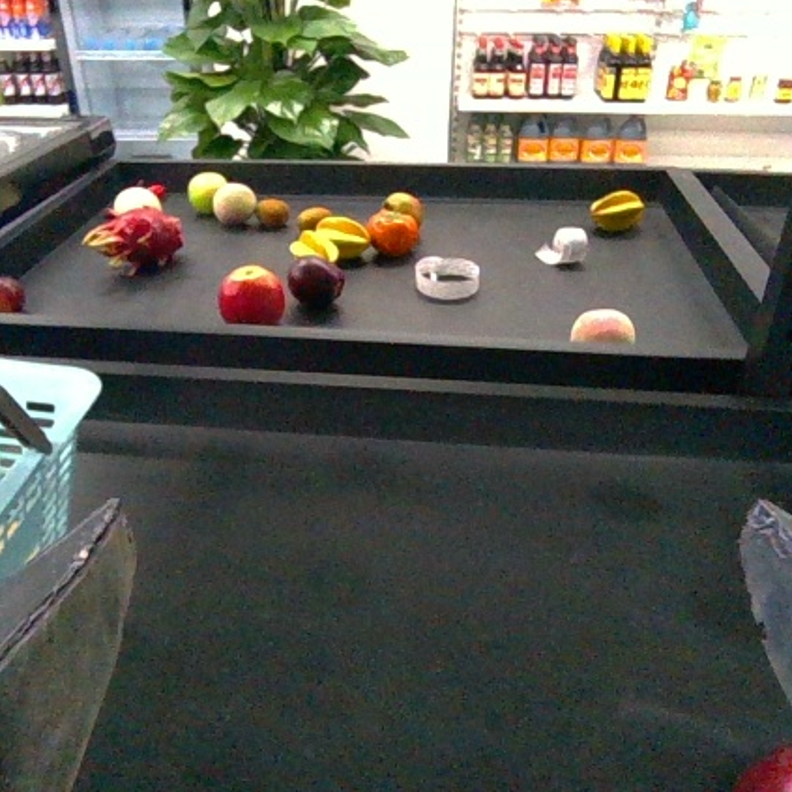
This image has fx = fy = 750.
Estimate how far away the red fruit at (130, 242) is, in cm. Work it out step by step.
Physical size ≈ 13.2 cm
Endpoints: (99, 252), (180, 228)
Size in pixels = √((180 − 99)² + (252 − 228)²) = 84 px
Depth = focal length × physical size / size in pixels = 750 × 13.2 / 84 = 117.9 cm
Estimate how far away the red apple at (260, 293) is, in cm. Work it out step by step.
Physical size ≈ 8.6 cm
Endpoints: (220, 293), (283, 293)
Size in pixels = 283 − 220 = 63 px
Depth = focal length × physical size / size in pixels = 750 × 8.6 / 63 = 102.4 cm
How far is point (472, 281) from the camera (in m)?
1.108
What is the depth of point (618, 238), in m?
1.270
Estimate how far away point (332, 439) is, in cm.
82.3
